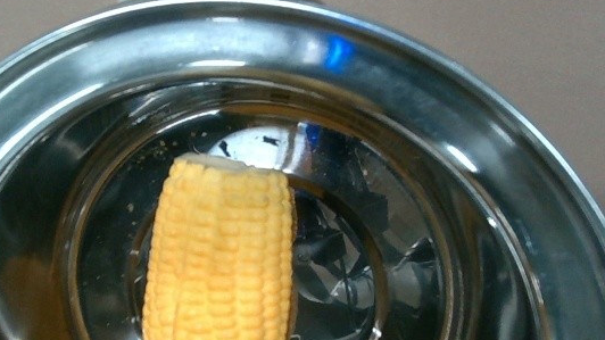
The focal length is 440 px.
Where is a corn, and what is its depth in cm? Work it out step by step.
Position in the image: (220, 270)
Endpoints: (143, 321), (288, 329)
Span in pixels = √((288 - 143)² + (329 - 321)²) = 145 px
Actual span ≈ 4.2 cm
Distance = focal length · actual span / span in pixels = 440 · 4.2 / 145 = 12.7 cm
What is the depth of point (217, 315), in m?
0.119
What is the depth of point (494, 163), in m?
0.121
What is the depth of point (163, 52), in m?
0.128
